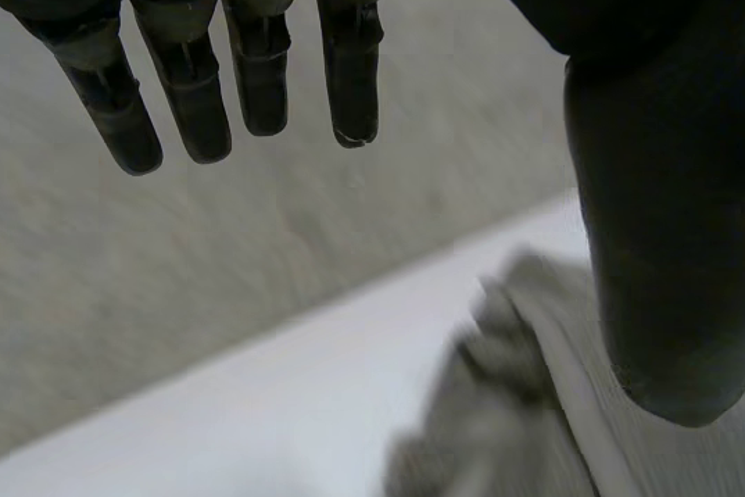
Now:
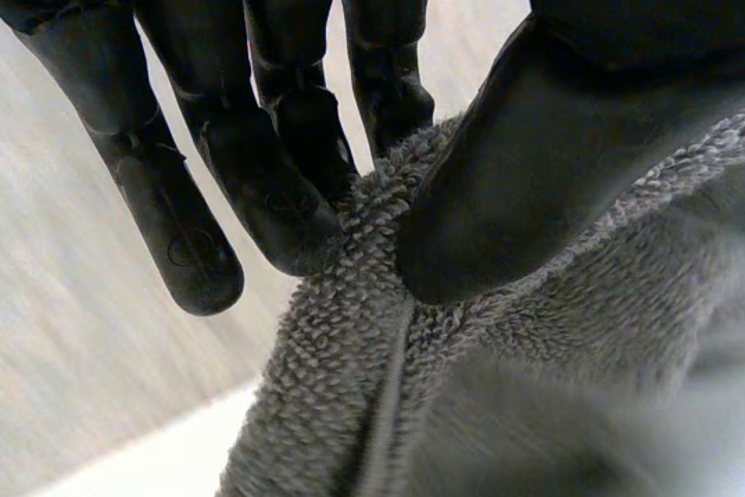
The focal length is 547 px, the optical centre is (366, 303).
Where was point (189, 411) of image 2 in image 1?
[289, 318]
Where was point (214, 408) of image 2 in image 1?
[309, 317]
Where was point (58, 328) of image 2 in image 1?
[187, 238]
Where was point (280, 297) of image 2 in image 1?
hidden
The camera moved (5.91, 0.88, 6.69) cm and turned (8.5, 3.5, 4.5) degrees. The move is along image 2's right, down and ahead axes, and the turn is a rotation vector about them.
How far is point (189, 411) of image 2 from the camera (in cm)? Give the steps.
In image 1: (289, 318)
Lens distortion: small
Corrected for the turn = (289, 318) rotated by (-8.5, -3.5, -4.5) degrees = (258, 408)
Shift in x = 258 - 189 = 69 px
Pixels from centre = 258 - 366 = -108 px
Depth = (focal length * move right - pixels from centre * move ahead) / shift = (547 * 5.91 - (-108) * 6.69) / 69 = (3232.77 - (-722.52)) / 69 = 3955.29 / 69 = 57.3 cm
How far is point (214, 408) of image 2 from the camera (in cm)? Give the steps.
In image 1: (309, 317)
Lens distortion: small
Corrected for the turn = (309, 317) rotated by (-8.5, -3.5, -4.5) degrees = (278, 405)
Shift in x = 278 - 214 = 64 px
Pixels from centre = 278 - 366 = -88 px
Depth = (focal length * move right - pixels from centre * move ahead) / shift = (547 * 5.91 - (-88) * 6.69) / 64 = (3232.77 - (-588.72)) / 64 = 3821.49 / 64 = 59.7 cm
